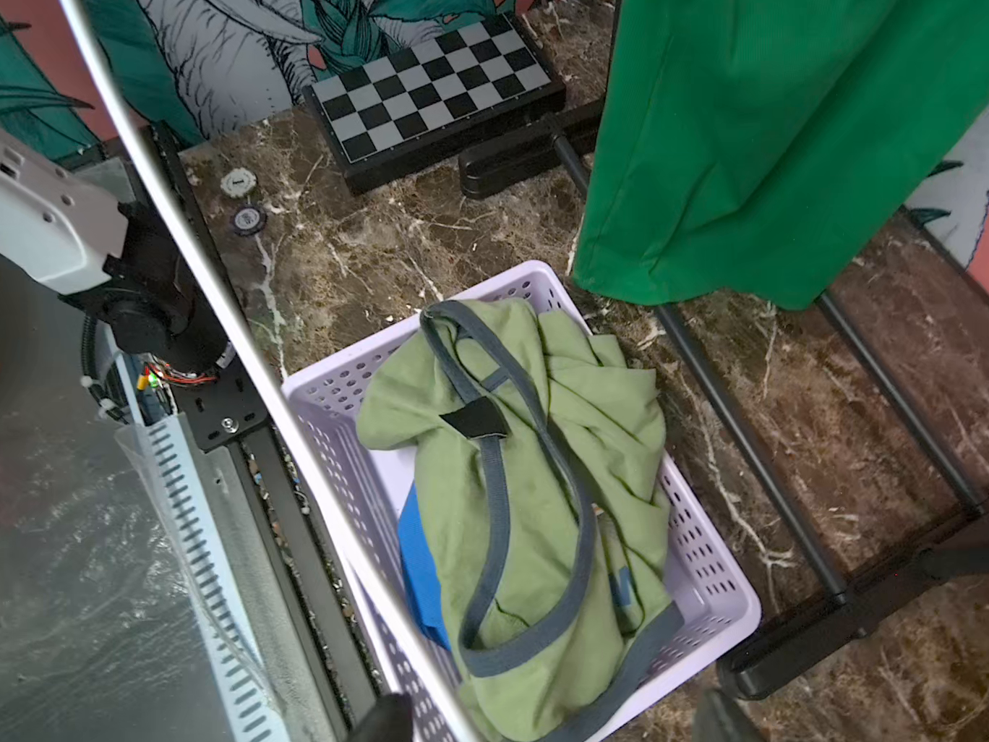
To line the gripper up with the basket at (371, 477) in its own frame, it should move 16.9 centimeters left and 15.0 centimeters down.
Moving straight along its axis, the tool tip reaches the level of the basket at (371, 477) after 33.4 centimeters.
